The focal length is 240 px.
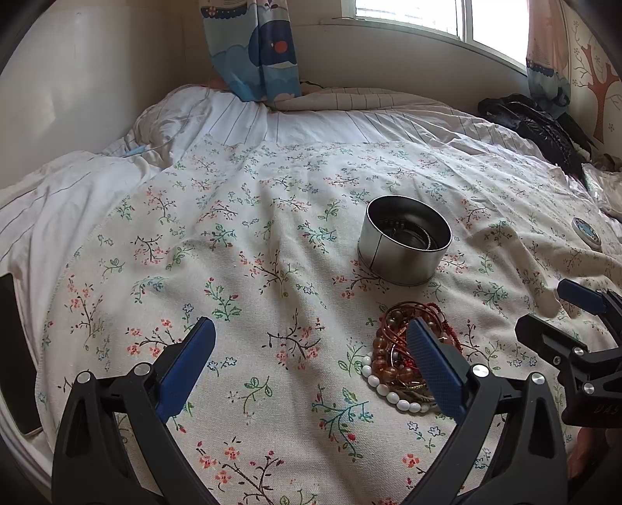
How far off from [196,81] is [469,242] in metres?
1.257

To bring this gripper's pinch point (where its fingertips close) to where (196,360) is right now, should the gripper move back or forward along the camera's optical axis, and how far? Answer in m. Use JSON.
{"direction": "back", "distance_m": 0.046}

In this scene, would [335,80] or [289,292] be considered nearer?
[289,292]

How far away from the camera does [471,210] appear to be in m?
0.288

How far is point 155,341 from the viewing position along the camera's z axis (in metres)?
0.150

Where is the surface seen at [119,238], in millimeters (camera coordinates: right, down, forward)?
(-240, -19, 234)

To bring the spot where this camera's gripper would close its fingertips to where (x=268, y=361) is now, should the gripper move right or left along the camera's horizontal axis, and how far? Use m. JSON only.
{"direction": "left", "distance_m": 0.033}

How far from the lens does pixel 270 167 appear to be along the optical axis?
0.459 meters

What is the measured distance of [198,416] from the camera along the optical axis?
0.128 metres

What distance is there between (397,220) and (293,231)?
0.128 metres

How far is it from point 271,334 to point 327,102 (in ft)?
2.815

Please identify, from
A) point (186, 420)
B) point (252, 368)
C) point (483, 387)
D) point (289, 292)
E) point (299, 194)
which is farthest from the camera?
point (299, 194)

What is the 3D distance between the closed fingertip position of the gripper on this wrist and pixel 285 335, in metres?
0.078

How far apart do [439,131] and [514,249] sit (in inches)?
22.09

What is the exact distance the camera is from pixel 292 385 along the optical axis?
6.26 inches

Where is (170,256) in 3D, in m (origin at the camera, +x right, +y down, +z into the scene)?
(-0.161, 0.004, 0.247)

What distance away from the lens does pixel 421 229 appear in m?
0.266

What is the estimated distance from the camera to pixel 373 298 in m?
0.218

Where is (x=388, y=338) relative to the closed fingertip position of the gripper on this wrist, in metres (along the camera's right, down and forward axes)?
(0.063, 0.033, 0.044)

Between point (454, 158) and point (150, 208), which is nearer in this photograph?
point (150, 208)

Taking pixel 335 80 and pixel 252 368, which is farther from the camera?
pixel 335 80

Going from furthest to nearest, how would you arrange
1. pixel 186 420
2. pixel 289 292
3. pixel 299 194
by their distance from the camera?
pixel 299 194
pixel 289 292
pixel 186 420

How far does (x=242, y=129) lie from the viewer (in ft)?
2.015

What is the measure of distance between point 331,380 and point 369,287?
0.354 feet

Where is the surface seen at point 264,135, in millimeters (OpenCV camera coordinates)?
(-121, -318, 585)

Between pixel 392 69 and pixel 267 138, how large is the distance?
2.435ft

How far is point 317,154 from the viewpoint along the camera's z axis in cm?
47.7
